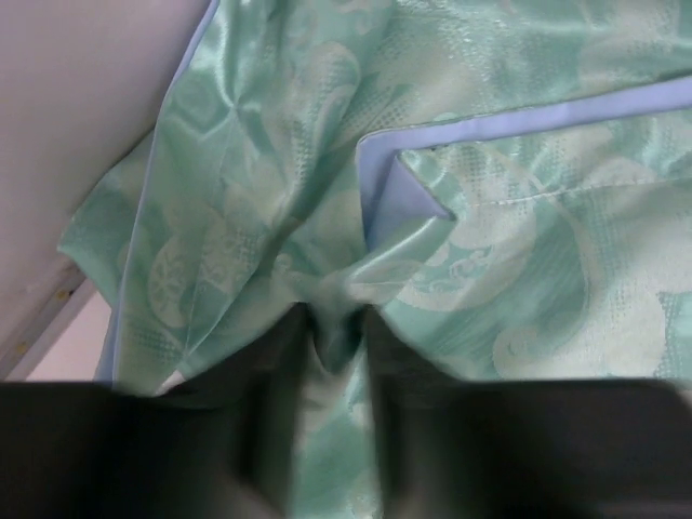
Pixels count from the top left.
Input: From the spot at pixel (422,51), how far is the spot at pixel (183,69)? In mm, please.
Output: 98mm
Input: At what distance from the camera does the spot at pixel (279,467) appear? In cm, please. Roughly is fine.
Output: 8cm
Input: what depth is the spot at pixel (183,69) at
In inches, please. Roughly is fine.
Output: 6in
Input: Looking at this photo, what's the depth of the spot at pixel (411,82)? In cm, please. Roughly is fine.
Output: 18cm
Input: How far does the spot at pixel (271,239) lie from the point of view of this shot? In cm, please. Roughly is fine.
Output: 18cm
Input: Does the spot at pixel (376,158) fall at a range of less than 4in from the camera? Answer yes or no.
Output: no
